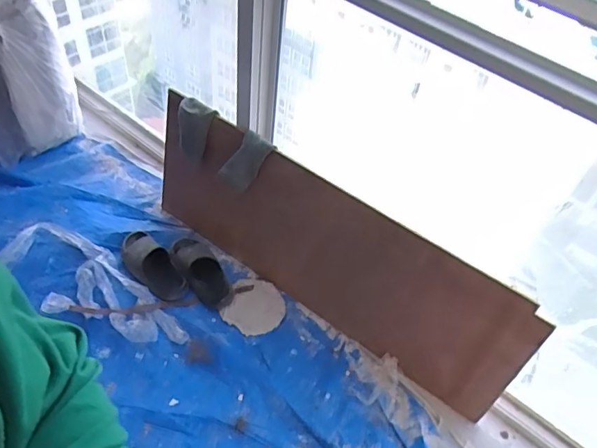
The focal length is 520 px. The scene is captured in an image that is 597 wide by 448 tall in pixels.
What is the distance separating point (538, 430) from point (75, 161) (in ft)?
5.890

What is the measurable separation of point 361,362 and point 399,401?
15.1cm

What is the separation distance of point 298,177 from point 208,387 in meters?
0.642

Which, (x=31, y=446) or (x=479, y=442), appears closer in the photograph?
(x=31, y=446)

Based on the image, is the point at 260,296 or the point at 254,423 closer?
the point at 254,423

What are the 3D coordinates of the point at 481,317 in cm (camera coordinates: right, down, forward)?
(44.4, 22.6, 124.1)

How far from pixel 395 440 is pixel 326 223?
60.8cm

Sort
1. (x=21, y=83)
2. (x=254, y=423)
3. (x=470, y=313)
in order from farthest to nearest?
(x=21, y=83) → (x=254, y=423) → (x=470, y=313)

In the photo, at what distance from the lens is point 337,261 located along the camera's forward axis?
1.472 metres

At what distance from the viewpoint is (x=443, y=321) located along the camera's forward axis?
131.7cm

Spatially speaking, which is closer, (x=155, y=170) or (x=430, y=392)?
(x=430, y=392)

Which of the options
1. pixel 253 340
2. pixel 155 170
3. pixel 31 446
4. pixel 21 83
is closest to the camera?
pixel 31 446

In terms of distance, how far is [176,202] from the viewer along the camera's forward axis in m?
1.783

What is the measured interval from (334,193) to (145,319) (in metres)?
0.689

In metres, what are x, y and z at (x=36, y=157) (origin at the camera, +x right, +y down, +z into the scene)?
(-0.972, -0.246, 1.943)

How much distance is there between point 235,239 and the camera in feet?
5.569

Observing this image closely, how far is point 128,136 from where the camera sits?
6.972ft

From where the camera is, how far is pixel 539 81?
0.901 metres

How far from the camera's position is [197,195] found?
1.697 m

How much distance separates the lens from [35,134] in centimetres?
187.8

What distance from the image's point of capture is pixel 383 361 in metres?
1.492

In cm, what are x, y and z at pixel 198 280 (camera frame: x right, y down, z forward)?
(-31.2, 17.7, 161.9)

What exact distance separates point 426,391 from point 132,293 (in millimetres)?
921
